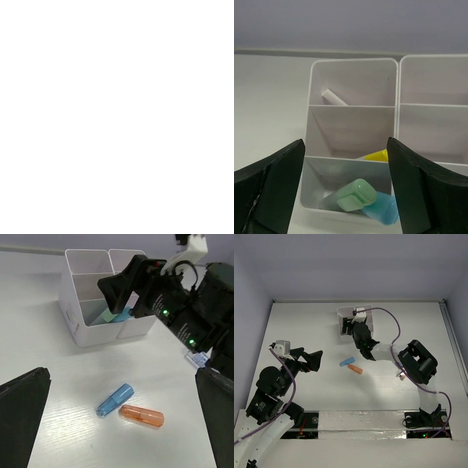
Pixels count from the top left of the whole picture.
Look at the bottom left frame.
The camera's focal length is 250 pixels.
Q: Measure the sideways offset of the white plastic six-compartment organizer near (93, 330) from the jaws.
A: Left: 7 cm
